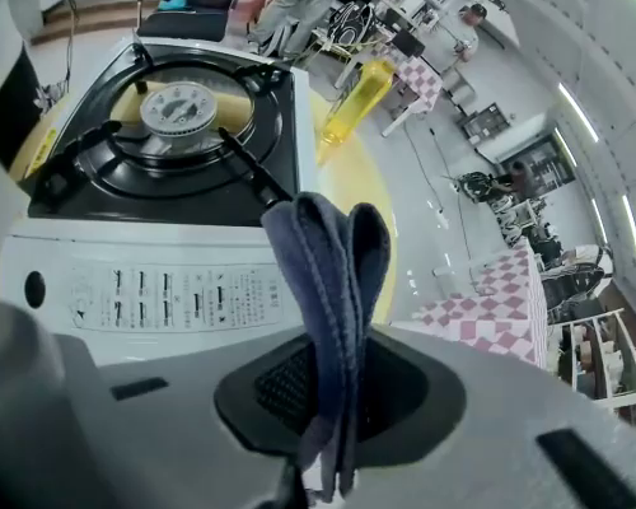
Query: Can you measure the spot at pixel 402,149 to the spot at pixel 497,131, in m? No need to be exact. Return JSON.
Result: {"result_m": 4.4}
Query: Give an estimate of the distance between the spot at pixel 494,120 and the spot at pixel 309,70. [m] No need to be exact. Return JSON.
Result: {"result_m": 5.3}
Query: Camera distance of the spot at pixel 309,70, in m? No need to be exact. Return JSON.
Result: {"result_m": 1.4}
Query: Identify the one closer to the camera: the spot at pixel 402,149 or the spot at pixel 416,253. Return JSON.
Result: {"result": "spot at pixel 416,253"}
